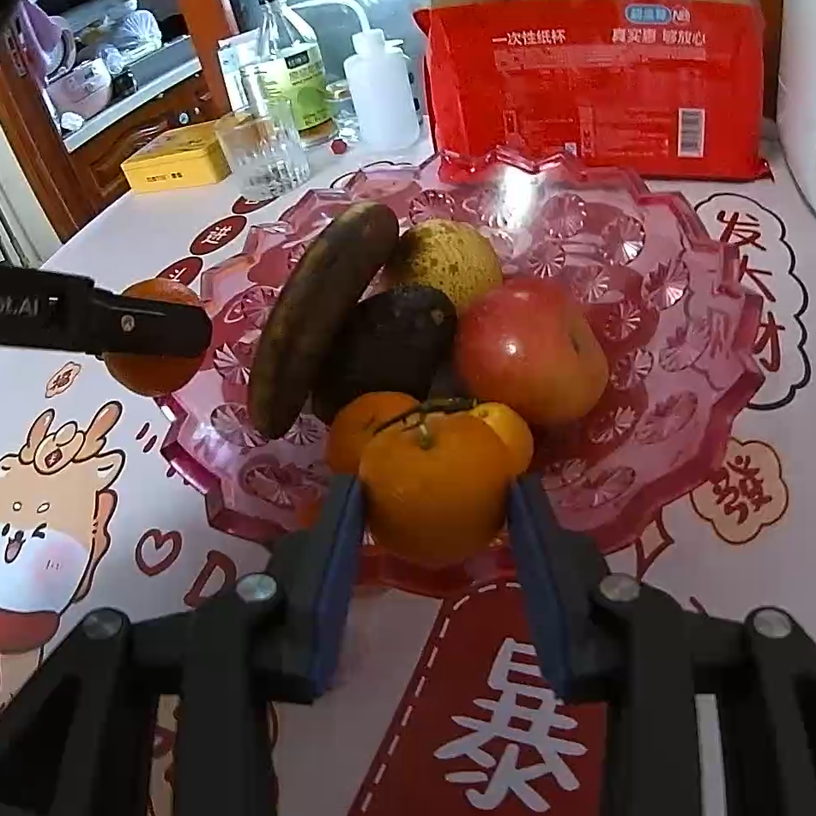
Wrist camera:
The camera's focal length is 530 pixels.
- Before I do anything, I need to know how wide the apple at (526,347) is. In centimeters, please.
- 6 cm
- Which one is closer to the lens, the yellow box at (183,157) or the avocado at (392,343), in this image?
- the avocado
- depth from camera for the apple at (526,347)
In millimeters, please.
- 207 mm
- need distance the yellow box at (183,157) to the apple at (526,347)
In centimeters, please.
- 54 cm
